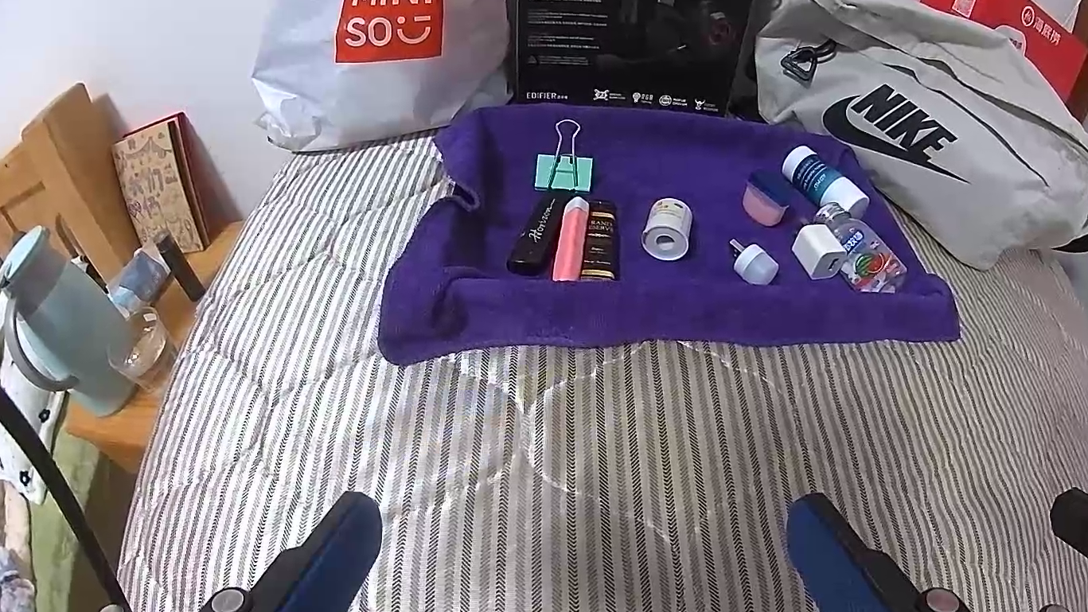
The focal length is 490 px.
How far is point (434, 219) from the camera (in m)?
0.274
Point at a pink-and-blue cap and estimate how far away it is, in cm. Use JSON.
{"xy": [772, 190], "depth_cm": 31.8}
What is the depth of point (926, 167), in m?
0.327
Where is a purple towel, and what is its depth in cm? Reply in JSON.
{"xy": [672, 313], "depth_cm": 26.5}
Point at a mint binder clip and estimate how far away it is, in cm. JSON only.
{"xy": [563, 167], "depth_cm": 34.3}
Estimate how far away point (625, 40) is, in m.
0.375
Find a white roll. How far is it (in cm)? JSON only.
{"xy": [667, 229], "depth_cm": 29.5}
